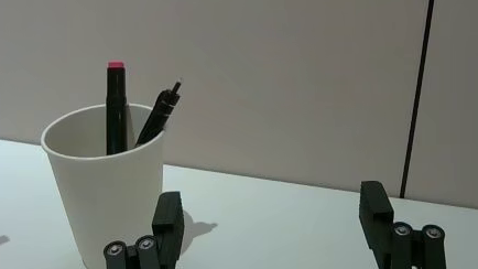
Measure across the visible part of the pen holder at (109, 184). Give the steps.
Real size ≈ 7.3 cm
Edge pixels: (63, 202), (163, 167)
Apparent size = √((163 − 63)² + (202 − 167)²) = 106 px
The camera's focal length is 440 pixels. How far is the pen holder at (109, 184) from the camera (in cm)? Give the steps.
Distance = focal length × real size / apparent size = 440 × 7.3 / 106 = 30.3 cm
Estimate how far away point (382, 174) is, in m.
0.44
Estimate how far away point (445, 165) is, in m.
0.42
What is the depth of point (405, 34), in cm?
38.4
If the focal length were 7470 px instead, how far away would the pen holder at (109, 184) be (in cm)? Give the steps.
Distance = focal length × real size / apparent size = 7470 × 7.3 / 106 = 514.4 cm
